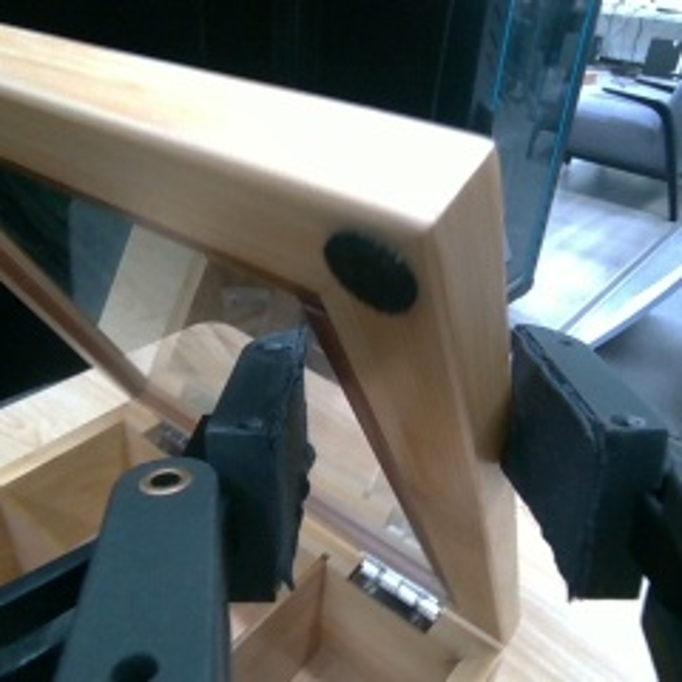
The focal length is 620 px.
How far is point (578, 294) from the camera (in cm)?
213.4
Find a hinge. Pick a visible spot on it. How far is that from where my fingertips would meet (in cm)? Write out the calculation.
Where the fingertips would meet: at (408, 376), depth ≈ 11.2 cm
Hinge: at (399, 595), depth ≈ 25.0 cm
Forward = object depth - fingertip depth = 25.0 - 11.2 = 13.8 cm
Right of the fingertips ≈ 0.7 cm
Down from the fingertips ≈ 9.7 cm
Straight-line distance = sqrt(forward^2 + right^2 + down^2) = sqrt(13.8^2 + 0.7^2 + 9.7^2) = 16.9 cm
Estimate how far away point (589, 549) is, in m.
0.076
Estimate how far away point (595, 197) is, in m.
3.048
